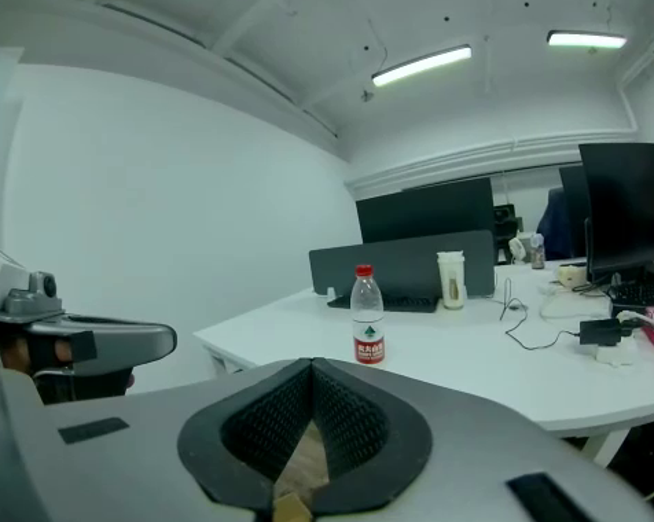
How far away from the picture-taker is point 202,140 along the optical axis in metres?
1.379

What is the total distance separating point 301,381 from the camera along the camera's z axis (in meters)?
0.098

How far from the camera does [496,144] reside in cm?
221.1

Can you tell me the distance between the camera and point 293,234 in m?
2.229

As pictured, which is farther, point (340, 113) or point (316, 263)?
point (340, 113)

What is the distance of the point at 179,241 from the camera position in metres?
1.230

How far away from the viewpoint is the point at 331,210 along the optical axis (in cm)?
296.1

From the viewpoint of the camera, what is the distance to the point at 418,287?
0.795m

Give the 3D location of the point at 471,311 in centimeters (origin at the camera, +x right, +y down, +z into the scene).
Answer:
(47.9, 16.8, 60.4)

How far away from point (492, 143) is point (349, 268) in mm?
3040

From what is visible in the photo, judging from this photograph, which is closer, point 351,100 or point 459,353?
point 459,353

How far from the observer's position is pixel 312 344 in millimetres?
583

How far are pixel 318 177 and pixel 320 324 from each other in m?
2.469

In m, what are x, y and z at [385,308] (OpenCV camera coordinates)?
(0.218, 0.178, 0.755)

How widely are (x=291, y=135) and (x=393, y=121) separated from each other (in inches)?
75.48

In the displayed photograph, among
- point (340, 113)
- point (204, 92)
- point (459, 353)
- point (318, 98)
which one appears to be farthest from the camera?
point (340, 113)

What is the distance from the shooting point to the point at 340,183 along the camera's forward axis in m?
3.296

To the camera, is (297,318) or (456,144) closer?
(297,318)

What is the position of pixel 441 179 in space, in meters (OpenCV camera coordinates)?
(1.807, -1.269, 2.904)

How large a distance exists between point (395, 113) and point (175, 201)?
3.590 meters

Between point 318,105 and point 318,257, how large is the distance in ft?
10.679

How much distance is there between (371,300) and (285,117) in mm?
2931

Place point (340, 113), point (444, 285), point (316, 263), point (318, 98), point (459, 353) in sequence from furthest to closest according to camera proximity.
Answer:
point (340, 113) > point (318, 98) > point (316, 263) > point (444, 285) > point (459, 353)
